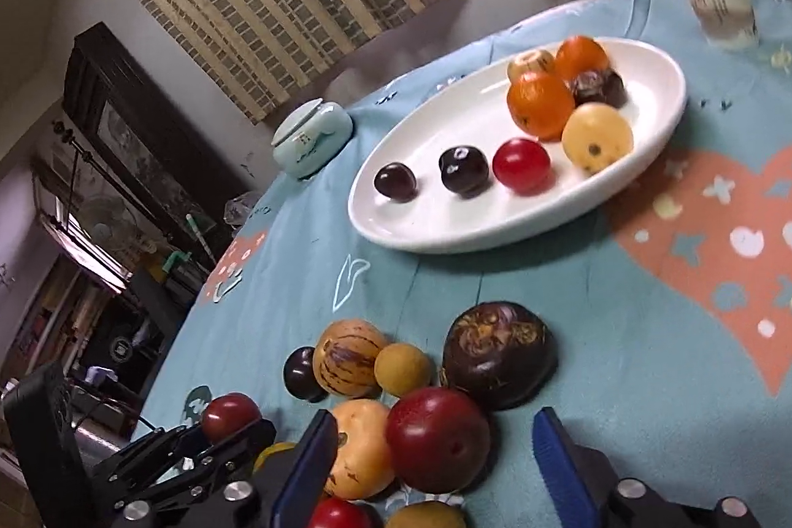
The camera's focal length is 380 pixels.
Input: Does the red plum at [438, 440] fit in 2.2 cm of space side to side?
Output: No.
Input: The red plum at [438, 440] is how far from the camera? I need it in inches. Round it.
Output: 5 in.
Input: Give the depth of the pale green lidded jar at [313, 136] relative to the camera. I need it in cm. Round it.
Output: 48 cm.
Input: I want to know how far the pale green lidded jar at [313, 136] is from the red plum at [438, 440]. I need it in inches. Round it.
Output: 20 in.
